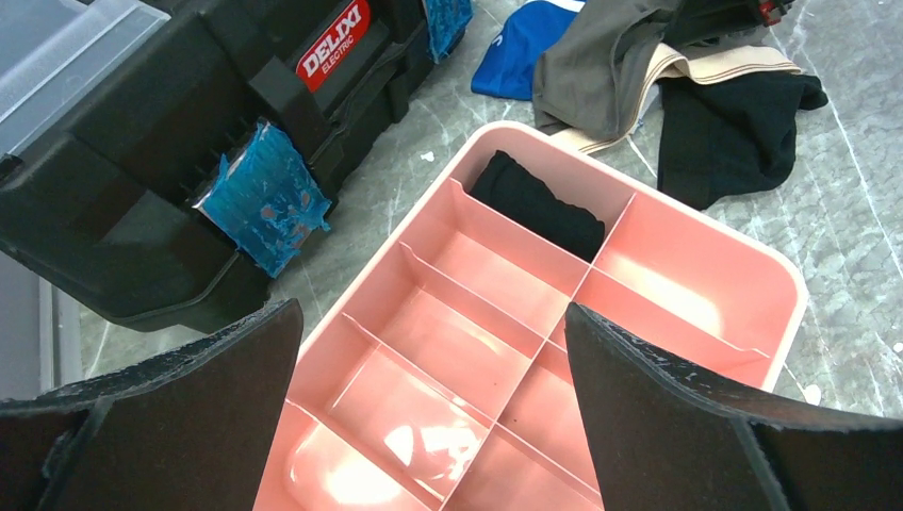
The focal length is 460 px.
Fingertips: closer than 11 centimeters to the red label?
Nope.
Left or right: which way must the jaws travel to line up with the black toolbox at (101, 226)?
Left.
How far should you strafe to line up with the pink tray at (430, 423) (centimetres)?
0.8 centimeters to the left.
How far must I push the gripper forward so the fingertips line up with the pink tray (centimetres)?
3.6 centimeters.
